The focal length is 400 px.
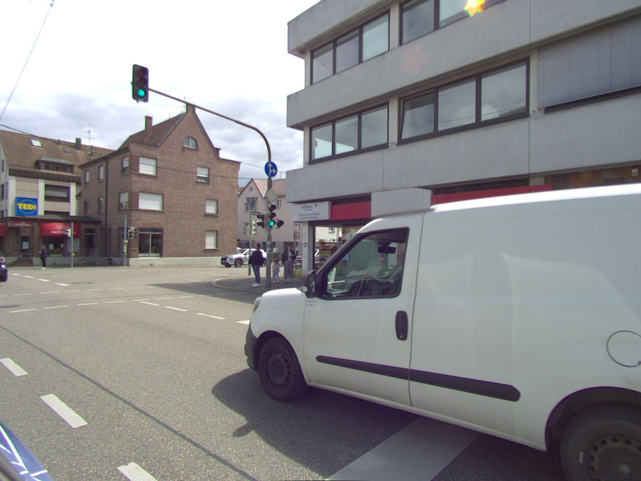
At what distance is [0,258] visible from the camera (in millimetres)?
16581

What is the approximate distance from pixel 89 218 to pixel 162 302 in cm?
3373

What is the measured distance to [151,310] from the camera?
9.65 metres

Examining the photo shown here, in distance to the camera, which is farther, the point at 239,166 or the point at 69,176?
the point at 69,176

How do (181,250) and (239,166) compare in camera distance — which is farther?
(239,166)

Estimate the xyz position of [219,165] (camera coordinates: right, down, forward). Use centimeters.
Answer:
(-1010, -715, 3915)

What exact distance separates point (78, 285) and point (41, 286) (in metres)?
1.26

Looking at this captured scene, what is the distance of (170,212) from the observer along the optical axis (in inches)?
1395

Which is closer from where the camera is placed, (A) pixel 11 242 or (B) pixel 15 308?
(B) pixel 15 308

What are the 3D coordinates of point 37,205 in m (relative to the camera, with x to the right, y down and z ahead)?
(-33.26, -3.92, 46.78)

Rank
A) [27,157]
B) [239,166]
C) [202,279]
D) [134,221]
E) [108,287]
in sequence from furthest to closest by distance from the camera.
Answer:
[27,157] → [239,166] → [134,221] → [202,279] → [108,287]

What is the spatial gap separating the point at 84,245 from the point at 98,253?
133 centimetres

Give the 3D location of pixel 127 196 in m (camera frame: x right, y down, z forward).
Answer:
(-16.41, -3.59, 33.74)

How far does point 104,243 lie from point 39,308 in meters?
31.1

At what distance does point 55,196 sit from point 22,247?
16.5 meters

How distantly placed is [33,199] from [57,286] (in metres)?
39.0

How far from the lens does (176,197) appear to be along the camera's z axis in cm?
3580

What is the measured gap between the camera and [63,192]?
52191 millimetres

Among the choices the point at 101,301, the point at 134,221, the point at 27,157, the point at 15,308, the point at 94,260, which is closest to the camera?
the point at 15,308

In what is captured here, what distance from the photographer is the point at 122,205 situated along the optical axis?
115 feet

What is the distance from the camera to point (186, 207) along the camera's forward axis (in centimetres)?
3663

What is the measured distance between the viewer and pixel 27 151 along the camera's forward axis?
162ft

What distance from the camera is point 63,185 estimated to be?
48.9 meters
